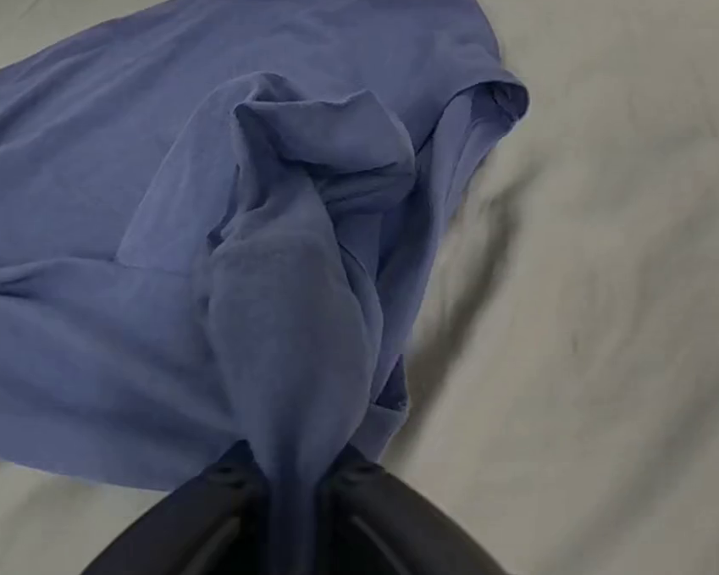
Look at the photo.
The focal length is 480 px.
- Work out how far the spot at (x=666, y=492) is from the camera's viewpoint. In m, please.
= 0.156
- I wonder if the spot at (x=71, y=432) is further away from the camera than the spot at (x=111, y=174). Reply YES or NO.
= NO
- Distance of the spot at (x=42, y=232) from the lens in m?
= 0.224
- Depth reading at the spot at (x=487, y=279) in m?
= 0.205
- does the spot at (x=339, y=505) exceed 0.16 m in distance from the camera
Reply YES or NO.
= NO
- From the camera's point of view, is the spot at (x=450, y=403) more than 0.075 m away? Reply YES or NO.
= YES
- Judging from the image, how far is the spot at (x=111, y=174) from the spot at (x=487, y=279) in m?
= 0.204
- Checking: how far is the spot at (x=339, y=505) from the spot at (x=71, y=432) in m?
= 0.147
